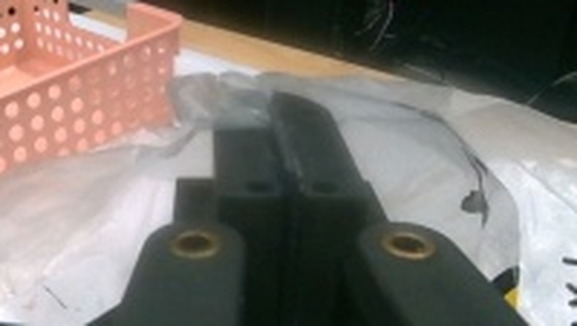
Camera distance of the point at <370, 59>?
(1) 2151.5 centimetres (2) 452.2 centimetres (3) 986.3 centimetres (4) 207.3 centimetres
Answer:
4
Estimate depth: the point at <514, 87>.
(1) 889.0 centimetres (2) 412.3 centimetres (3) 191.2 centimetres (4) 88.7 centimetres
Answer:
3
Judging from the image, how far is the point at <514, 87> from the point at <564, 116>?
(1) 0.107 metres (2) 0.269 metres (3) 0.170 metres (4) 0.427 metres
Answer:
3
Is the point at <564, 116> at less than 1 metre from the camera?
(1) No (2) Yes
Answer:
1
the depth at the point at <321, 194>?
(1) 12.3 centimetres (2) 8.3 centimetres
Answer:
2
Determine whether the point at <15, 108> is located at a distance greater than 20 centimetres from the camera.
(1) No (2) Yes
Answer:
2
